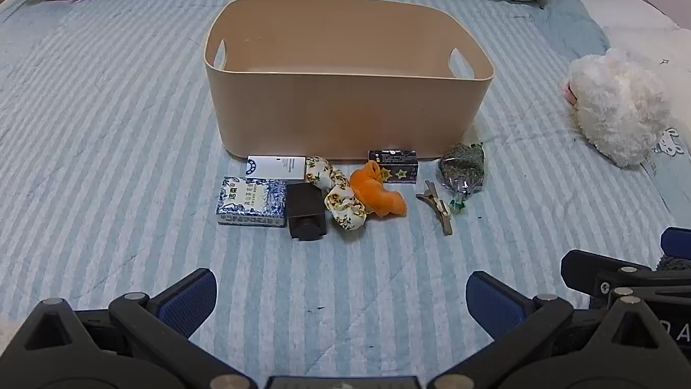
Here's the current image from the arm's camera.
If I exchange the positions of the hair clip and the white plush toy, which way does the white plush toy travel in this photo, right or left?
left

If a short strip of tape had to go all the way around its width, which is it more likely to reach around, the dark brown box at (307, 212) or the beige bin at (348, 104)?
the dark brown box

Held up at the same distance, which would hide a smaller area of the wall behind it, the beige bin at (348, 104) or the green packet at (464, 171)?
the green packet

